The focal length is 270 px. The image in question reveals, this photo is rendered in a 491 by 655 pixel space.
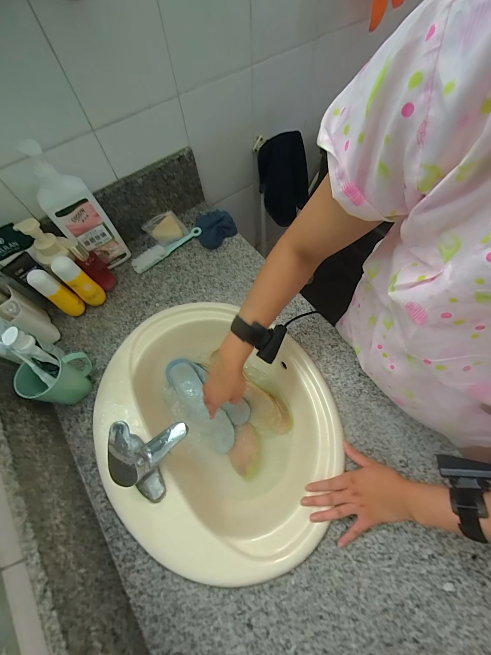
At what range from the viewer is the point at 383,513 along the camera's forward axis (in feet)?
1.346

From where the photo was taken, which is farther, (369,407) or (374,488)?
(369,407)

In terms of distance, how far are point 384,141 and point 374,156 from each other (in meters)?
0.018

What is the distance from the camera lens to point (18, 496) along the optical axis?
37.0cm

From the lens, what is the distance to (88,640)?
1.090 feet

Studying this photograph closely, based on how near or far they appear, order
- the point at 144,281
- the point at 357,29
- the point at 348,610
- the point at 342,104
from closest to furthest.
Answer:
the point at 342,104, the point at 348,610, the point at 144,281, the point at 357,29

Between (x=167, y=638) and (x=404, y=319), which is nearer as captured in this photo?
(x=404, y=319)

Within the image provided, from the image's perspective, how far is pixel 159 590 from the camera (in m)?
0.432

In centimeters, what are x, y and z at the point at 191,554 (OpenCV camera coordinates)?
(-8.8, 37.1, 44.2)

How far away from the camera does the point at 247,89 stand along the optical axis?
0.684 metres

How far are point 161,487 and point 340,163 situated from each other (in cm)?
54.3

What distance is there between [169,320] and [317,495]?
1.501ft

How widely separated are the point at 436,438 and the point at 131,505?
56.3 cm

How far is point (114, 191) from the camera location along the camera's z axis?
0.626 metres

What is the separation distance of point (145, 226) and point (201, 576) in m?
0.750

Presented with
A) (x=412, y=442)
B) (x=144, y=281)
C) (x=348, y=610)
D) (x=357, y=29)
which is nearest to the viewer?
(x=348, y=610)

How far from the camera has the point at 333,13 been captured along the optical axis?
705 millimetres

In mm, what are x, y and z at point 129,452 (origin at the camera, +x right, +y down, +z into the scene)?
(-200, 216, 467)

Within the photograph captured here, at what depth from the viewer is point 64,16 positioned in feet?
1.395

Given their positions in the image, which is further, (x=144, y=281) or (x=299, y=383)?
(x=144, y=281)

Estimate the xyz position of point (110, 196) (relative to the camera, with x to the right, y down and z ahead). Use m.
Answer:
(-0.312, -0.303, 0.628)

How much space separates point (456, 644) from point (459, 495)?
23.6cm

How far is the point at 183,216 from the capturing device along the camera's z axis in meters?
0.776
